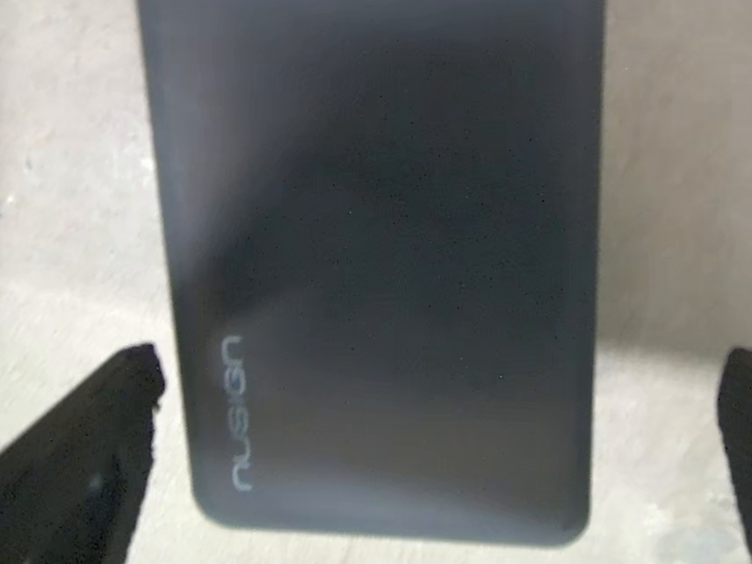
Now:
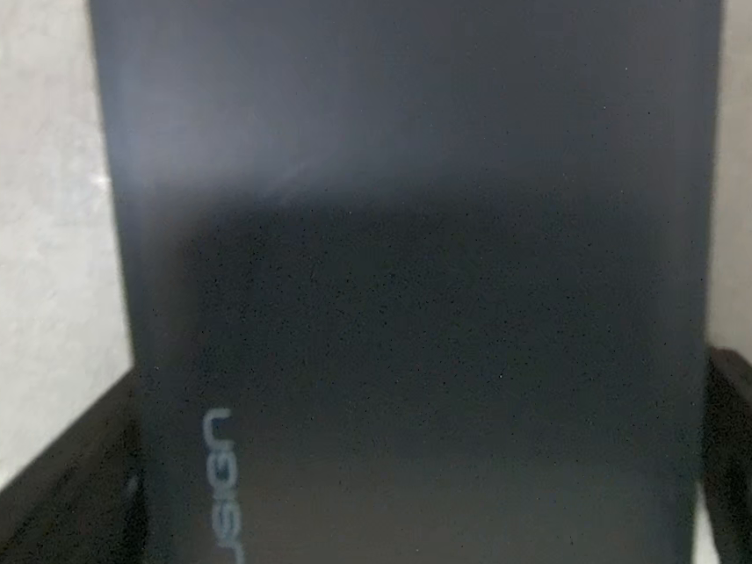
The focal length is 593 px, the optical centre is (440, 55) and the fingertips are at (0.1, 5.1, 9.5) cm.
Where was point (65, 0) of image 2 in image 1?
[122, 21]
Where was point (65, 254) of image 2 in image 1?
[120, 219]
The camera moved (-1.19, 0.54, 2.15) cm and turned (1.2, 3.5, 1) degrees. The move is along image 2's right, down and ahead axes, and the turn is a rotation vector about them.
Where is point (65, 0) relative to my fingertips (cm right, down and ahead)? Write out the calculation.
In image 1: (122, 21)
Lens distortion: small
With the camera's turn undone = (122, 21) rotated by (-1.2, -3.5, -1) degrees = (74, 39)
Shift in y = 39 - 0 = 39 px
Pixels from centre = 39 - 55 = -16 px
Depth = (focal length * move down - pixels from centre * move ahead) / shift = (593 * 0.54 - (-16) * 2.15) / 39 = (320.22 - (-34.4)) / 39 = 354.62 / 39 = 9.1 cm
Right of the camera = (x - centre x) * depth / focal length = (65 - 440) * 9.1 / 593 = -5.8 cm
Down from the camera = (y - centre y) * depth / focal length = (0 - 55) * 9.1 / 593 = -0.8 cm
From the fingertips = (right, down, depth) - fingertips = (-5.8, -0.8, 9.1) - (0.1, 5.1, 9.5) = (-5.9, -5.9, -0.4) cm
Would the fingertips close on that exact spot? no
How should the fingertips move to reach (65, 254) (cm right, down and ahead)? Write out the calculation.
In image 1: (120, 219)
Lens distortion: small
With the camera's turn undone = (120, 219) rotated by (-1.2, -3.5, -1) degrees = (73, 245)
Shift in y = 245 - 254 = -9 px, too small to triangulate
Estimated depth ~ 9.7 cm
Right of the camera ~ -6.2 cm
Down from the camera ~ 3.1 cm
From the fingertips = (right, down, depth) - fingertips = (-6.2, 3.1, 9.7) - (0.1, 5.1, 9.5) = (-6.3, -2.0, 0.2) cm
Would the fingertips close on that exact spot? no
